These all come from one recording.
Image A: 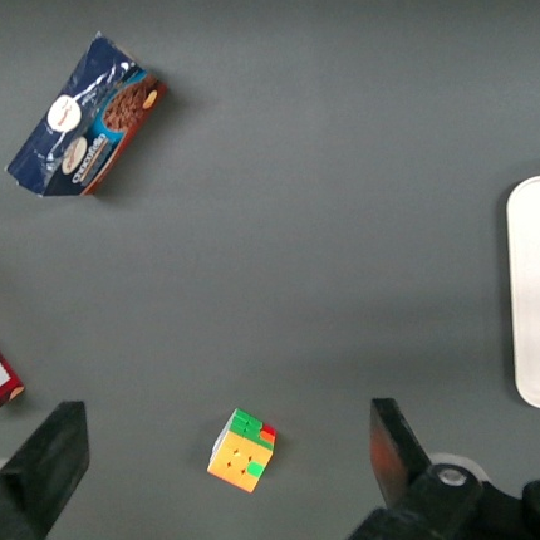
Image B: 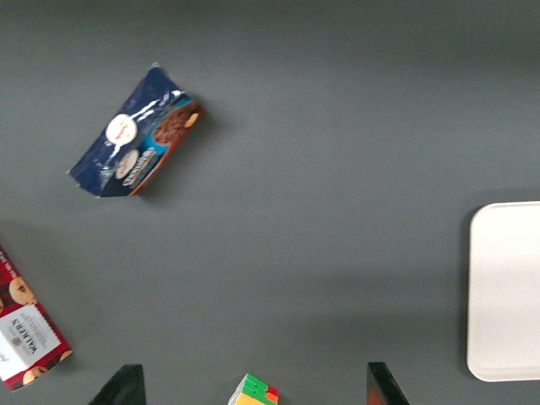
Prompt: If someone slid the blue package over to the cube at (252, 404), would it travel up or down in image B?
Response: down

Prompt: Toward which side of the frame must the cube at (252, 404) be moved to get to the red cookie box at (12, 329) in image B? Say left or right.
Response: left

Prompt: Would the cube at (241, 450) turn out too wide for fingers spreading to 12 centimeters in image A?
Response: no

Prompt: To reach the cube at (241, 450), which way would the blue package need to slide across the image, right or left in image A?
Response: right

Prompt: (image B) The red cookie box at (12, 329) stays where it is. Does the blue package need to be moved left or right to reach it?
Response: left

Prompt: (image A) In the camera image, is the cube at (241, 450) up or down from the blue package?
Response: down

